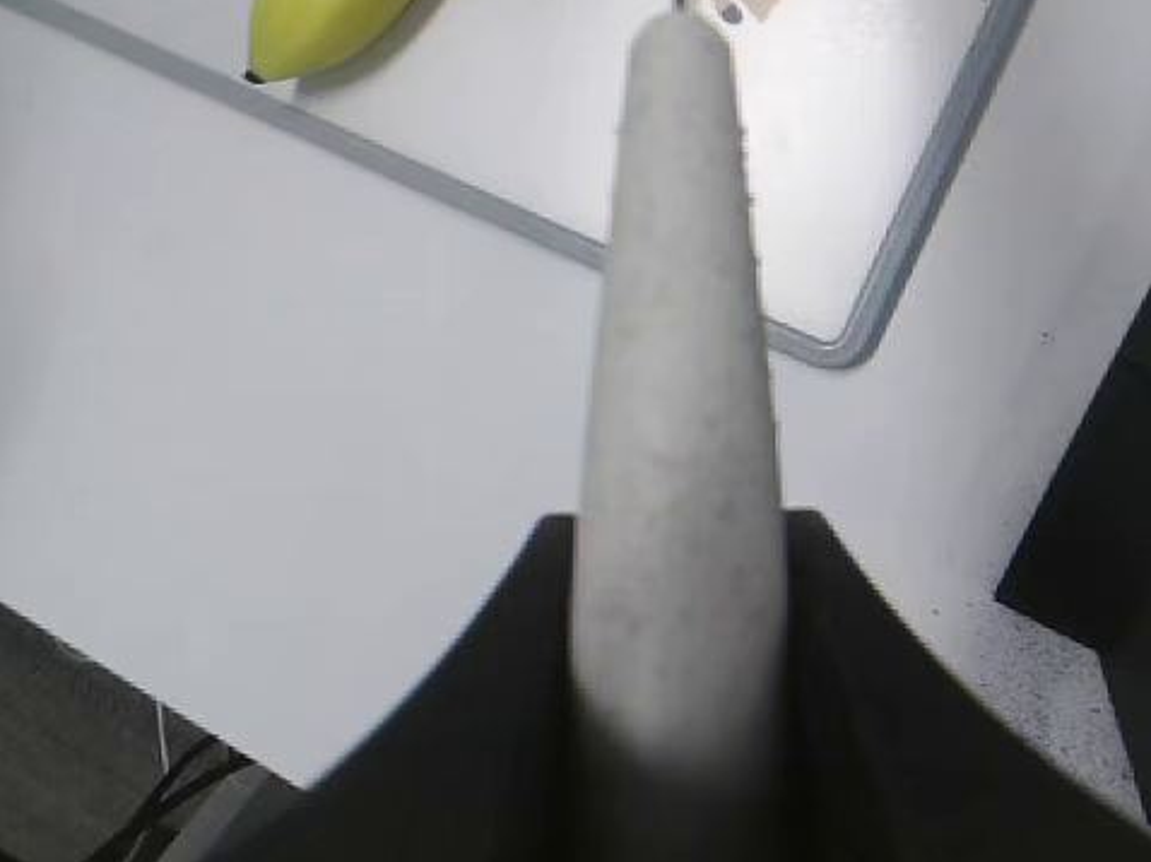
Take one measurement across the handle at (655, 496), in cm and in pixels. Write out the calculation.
Real span: about 1.7 cm
Endpoints: (581, 496), (778, 496)
Span in pixels = 778 - 581 = 197 px
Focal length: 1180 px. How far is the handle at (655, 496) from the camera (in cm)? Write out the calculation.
Depth = focal length * real span / span in pixels = 1180 * 1.7 / 197 = 10.2 cm
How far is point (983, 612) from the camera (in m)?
0.33
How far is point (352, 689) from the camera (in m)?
0.38
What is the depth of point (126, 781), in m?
1.40
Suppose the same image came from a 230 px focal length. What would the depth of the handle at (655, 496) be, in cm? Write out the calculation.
Depth = focal length * real span / span in pixels = 230 * 1.7 / 197 = 2.0 cm
